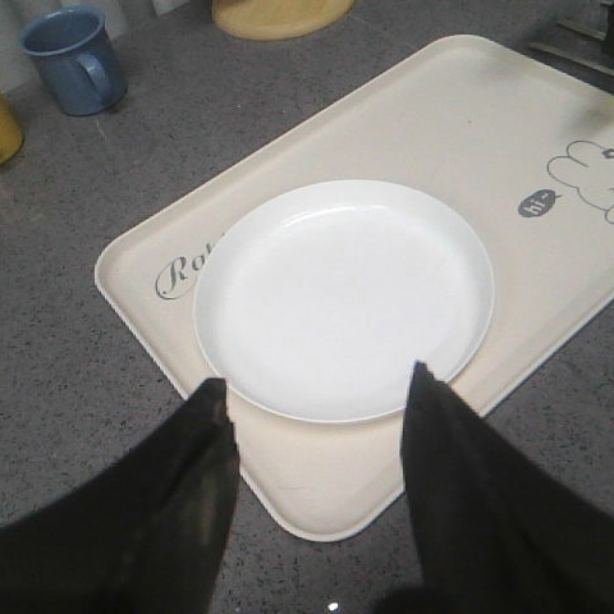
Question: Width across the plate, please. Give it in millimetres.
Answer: About 182 mm.

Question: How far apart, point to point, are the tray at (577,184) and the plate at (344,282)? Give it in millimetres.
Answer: About 176 mm.

